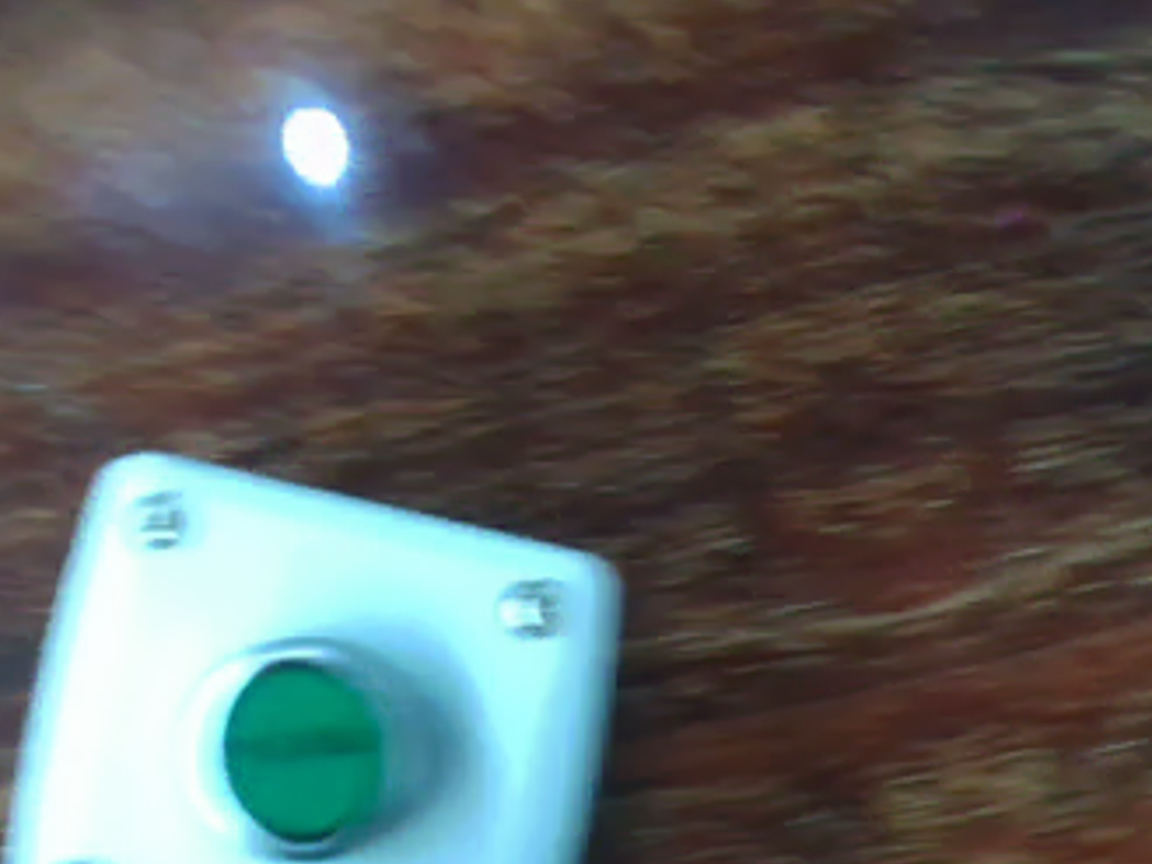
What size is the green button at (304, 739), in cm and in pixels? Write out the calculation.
Real span ≈ 2.3 cm
Endpoints: (304, 662), (304, 841)
Span in pixels = 841 − 662 = 179 px
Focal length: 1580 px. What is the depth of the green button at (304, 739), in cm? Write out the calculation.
Distance from the camera = focal length × real span ÷ span in pixels = 1580 × 2.3 ÷ 179 = 20.3 cm
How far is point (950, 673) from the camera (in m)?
0.29
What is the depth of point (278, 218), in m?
0.29
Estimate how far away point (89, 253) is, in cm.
29.3
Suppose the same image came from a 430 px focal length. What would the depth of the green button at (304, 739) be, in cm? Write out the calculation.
Distance from the camera = focal length × real span ÷ span in pixels = 430 × 2.3 ÷ 179 = 5.5 cm
